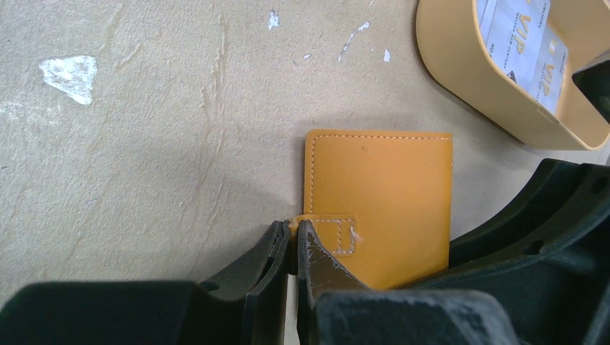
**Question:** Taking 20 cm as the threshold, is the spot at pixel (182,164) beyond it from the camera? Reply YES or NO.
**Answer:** NO

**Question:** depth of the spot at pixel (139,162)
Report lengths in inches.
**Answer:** 4.8 in

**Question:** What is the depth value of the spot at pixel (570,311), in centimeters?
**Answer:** 12.2 cm

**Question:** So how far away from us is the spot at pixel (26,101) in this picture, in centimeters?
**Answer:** 10.5 cm

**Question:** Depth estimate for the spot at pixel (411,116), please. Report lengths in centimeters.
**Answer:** 19.2 cm

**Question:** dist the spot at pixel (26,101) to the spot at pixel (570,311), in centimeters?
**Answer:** 21.7 cm

